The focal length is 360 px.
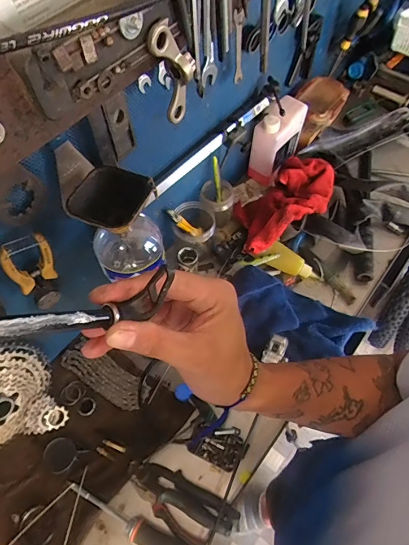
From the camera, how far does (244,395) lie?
0.281 m

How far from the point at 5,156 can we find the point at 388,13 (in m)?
1.232

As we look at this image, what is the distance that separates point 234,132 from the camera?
0.705 m

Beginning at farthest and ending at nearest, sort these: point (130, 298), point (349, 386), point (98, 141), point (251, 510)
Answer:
point (251, 510) → point (98, 141) → point (349, 386) → point (130, 298)

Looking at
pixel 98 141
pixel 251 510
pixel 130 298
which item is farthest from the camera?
pixel 251 510

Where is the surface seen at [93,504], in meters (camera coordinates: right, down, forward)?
(-0.182, 0.381, 0.594)

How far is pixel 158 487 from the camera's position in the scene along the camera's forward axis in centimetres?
59.2

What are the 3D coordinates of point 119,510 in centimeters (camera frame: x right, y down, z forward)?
(-14.0, 39.2, 59.4)

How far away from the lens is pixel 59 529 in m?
0.585

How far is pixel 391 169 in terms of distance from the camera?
936mm

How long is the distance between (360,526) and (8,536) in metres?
0.561

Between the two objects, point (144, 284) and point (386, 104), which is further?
point (386, 104)

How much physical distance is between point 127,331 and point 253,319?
1.636ft

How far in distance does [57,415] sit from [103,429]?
8.7cm

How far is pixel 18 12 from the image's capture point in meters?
0.171

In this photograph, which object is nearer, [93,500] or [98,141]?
[98,141]

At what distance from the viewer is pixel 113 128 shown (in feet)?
1.595

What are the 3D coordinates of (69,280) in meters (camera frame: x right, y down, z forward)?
(-0.243, 0.015, 0.653)

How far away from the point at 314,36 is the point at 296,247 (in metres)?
0.470

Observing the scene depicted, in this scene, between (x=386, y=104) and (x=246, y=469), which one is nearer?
(x=246, y=469)

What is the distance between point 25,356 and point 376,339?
1043 millimetres

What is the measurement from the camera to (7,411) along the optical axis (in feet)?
1.946

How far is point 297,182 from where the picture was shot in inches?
32.92
